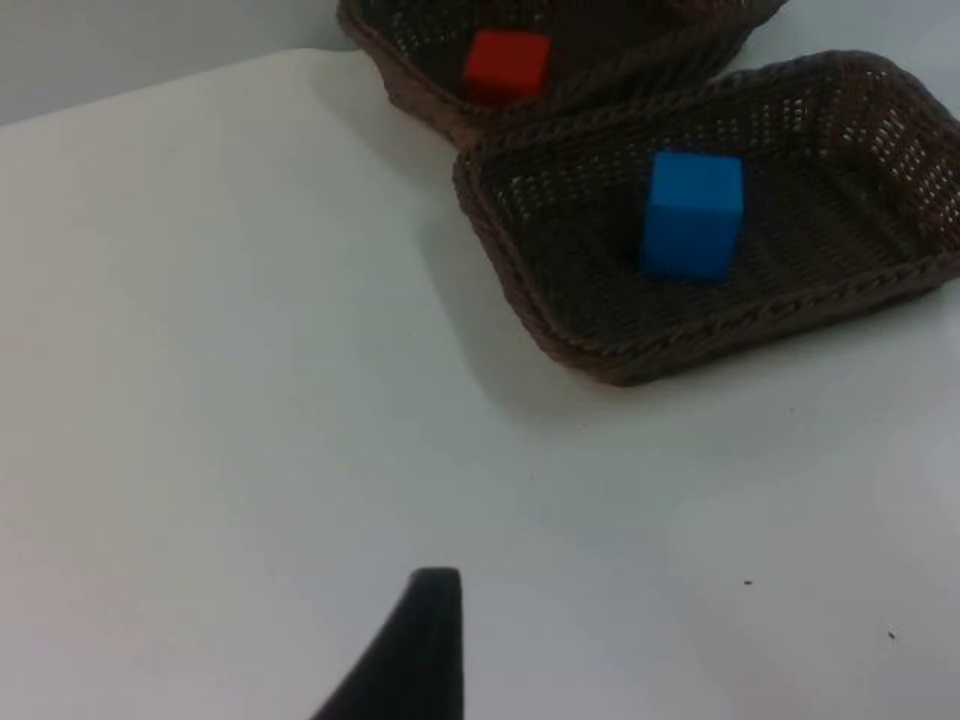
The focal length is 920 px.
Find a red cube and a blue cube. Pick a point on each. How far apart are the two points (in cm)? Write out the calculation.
Red cube: at (507, 65), depth ≈ 59.4 cm
Blue cube: at (695, 213), depth ≈ 50.3 cm
Offset in the image plane ≈ 15.0 cm
Depth offset = 59.4 - 50.3 = 9.1 cm
Straight-line distance = √(offset in the image plane² + depth offset²) = √(15.0² + 9.1²) = 17.5 cm
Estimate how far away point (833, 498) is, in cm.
45.7
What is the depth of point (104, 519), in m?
0.47
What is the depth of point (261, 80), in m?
0.72
